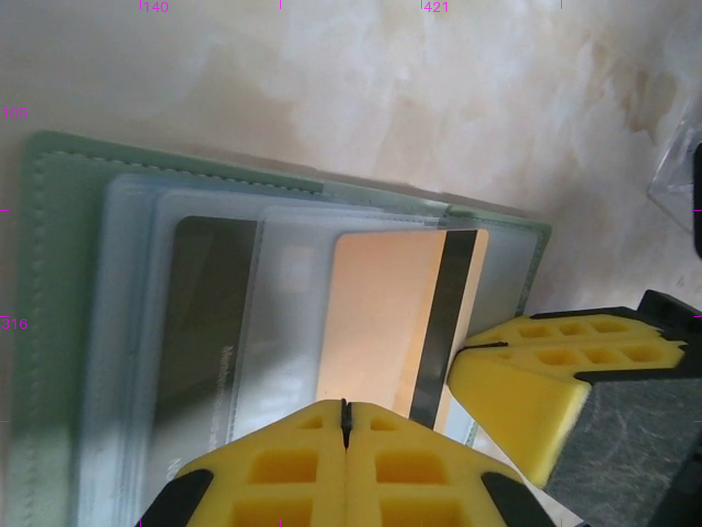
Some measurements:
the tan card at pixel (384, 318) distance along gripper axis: 3.4 cm
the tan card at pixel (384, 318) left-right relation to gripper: Right
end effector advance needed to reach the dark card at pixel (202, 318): 0.7 cm
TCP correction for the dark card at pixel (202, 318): Left by 3.1 cm, up by 2.2 cm
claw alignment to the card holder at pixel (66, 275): Left by 5.2 cm, up by 3.6 cm
